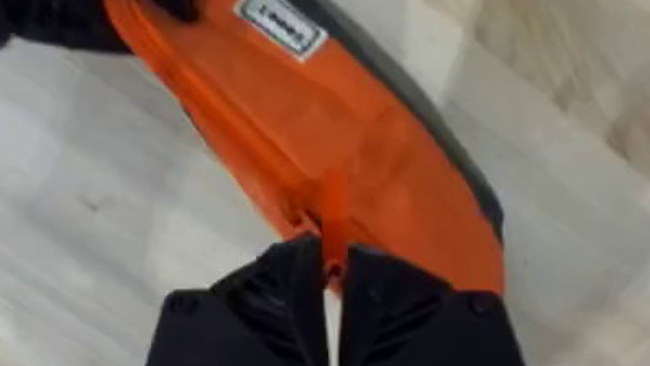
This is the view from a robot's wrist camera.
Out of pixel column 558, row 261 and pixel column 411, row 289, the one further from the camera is pixel column 558, row 261.
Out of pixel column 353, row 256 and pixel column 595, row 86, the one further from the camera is pixel column 595, row 86.
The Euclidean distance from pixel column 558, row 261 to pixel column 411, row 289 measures 18.8 cm.
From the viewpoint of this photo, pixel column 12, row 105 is 34.4 cm away.
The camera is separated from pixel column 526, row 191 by 31.5 cm.
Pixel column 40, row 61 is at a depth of 33.1 cm.
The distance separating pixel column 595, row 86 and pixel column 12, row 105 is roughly 31.1 cm.
